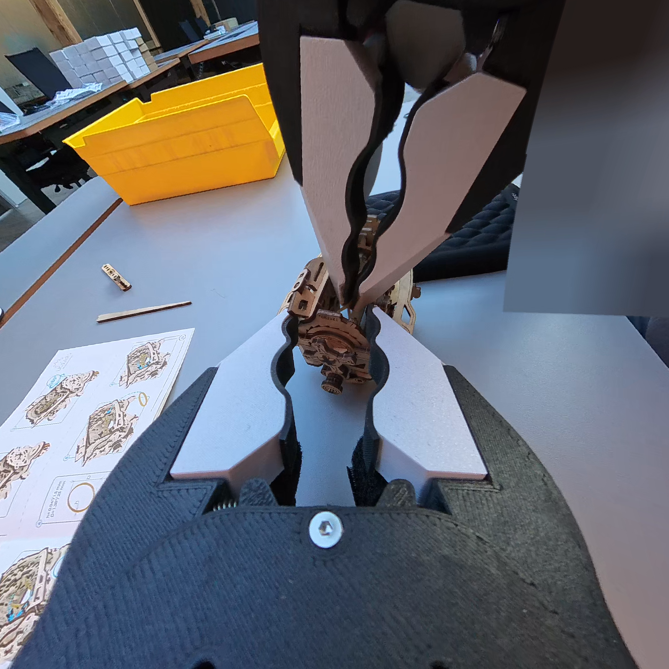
| deeper of pixel (304, 131) and pixel (650, 367) | pixel (650, 367) |
| deeper of pixel (24, 138) and pixel (183, 416) | pixel (24, 138) |
| deeper of pixel (28, 293) and pixel (20, 358) | pixel (28, 293) |
